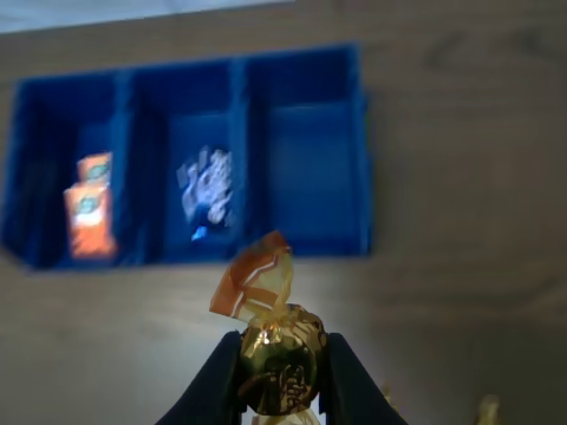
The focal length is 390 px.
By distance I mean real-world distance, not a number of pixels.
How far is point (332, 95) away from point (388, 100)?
5.8 cm

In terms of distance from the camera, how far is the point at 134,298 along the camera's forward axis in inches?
14.34

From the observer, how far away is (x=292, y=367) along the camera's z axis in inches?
2.92

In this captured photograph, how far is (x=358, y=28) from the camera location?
0.406 metres

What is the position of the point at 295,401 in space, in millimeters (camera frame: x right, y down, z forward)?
(2, 33, 66)

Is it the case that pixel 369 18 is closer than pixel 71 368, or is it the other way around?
pixel 71 368

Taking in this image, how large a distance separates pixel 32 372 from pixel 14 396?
25 millimetres

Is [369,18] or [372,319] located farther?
[369,18]

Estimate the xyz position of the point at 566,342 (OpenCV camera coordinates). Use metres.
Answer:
(0.233, 0.108, 0.309)

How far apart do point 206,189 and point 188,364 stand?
0.156 meters

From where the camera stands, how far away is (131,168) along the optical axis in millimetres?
318

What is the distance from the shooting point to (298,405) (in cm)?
6.5

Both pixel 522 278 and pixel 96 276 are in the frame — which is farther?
pixel 96 276

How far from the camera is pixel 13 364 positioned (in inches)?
14.30

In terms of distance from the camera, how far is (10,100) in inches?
17.24

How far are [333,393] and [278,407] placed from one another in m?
0.011

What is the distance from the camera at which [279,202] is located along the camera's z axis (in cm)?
36.8

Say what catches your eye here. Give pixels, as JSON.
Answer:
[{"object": "gold candy", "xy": [254, 281]}]
